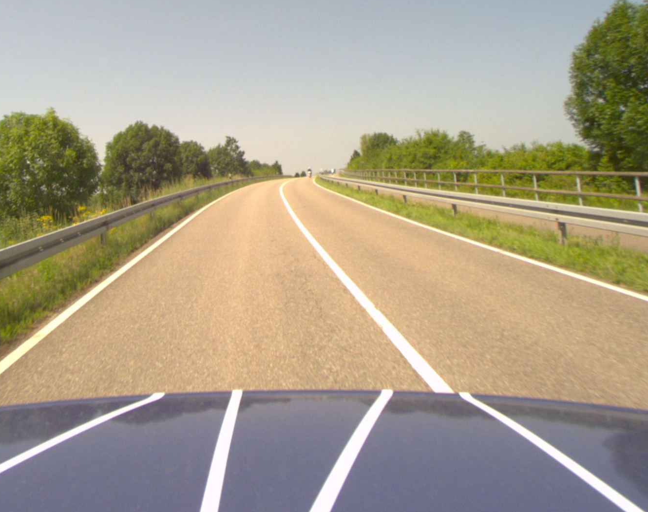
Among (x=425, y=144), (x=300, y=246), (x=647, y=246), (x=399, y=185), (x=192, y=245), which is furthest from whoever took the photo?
(x=399, y=185)

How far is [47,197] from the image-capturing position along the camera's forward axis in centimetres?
1466

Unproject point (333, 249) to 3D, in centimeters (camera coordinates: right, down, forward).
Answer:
(11, -15, 996)

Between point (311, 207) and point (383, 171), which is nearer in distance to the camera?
point (311, 207)

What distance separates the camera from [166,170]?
28.5 m

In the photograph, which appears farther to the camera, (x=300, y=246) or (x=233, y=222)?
(x=233, y=222)

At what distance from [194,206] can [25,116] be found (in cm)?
696

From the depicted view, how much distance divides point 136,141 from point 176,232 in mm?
19729

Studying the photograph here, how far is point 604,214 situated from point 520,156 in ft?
36.7

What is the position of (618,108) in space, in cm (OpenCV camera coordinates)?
(882, -462, 1501)

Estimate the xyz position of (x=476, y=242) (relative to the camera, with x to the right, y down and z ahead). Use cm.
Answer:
(303, -34, 1009)

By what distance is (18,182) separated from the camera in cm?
1295

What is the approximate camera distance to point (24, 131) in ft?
42.8

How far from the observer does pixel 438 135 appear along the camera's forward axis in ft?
99.9

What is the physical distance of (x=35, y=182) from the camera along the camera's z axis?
1358cm

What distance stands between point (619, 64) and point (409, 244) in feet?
27.9

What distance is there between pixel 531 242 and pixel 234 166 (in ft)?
159

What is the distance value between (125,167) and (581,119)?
81.0 ft

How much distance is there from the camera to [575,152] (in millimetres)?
16681

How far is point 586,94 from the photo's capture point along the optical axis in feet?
48.4

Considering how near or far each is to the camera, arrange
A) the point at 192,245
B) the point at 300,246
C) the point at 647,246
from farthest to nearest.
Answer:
the point at 300,246
the point at 192,245
the point at 647,246

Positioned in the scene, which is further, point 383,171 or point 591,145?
point 383,171

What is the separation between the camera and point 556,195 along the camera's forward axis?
1627 cm
